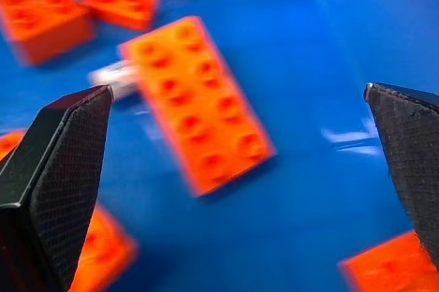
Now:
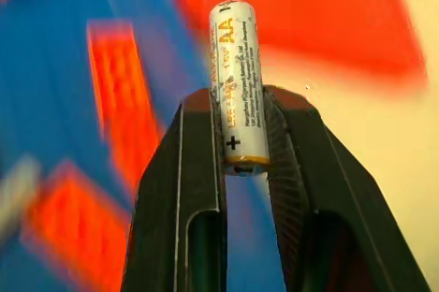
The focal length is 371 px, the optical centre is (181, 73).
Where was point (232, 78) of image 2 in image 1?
out of view
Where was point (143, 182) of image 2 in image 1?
on the gripper
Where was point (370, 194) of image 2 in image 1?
on the gripper
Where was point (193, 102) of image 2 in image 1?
on the gripper
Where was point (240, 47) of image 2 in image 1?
out of view
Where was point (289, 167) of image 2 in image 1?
on the gripper
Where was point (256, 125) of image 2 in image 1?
out of view
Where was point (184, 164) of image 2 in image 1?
on the gripper
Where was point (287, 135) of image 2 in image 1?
on the gripper
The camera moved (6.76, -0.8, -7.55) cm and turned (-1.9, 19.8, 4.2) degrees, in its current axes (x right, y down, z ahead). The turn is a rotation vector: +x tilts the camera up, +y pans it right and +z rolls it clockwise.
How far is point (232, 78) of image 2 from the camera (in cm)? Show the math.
Same point in image 1: out of view, so can't triangulate
Estimated depth ≈ 9.3 cm
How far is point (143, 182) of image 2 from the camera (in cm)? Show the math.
Same point in image 1: it moves with the camera, so can't triangulate
Estimated depth ≈ 6.5 cm
